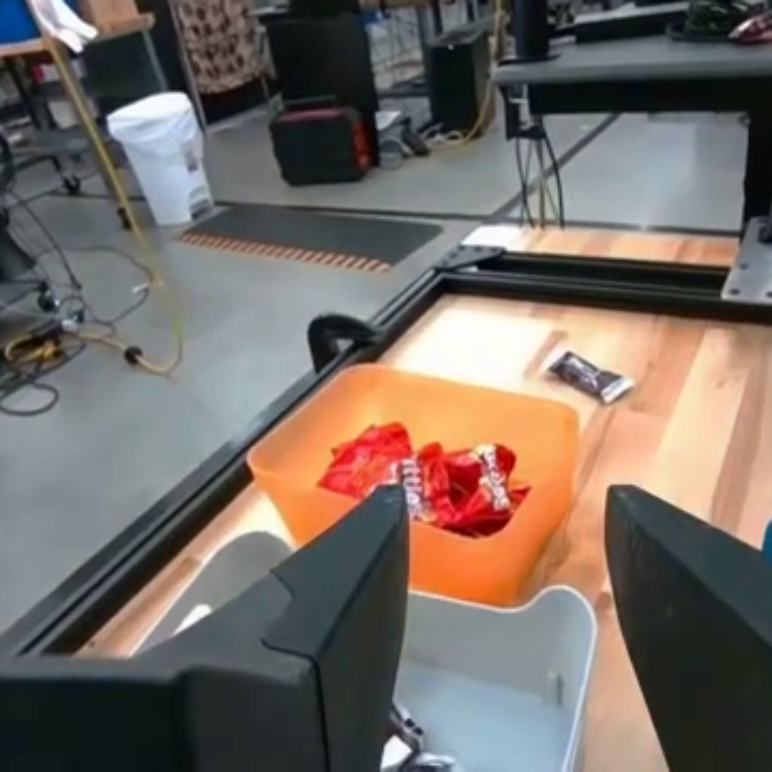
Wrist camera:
Q: To push the white bin at pixel [155, 129] off the farther of the photo's left and right edges, which side of it do I poke, left or right?
A: left
Q: If the image centre were the origin and the x-axis pointed right, would the white bin at pixel [155, 129]'s x value be negative or positive?
A: negative
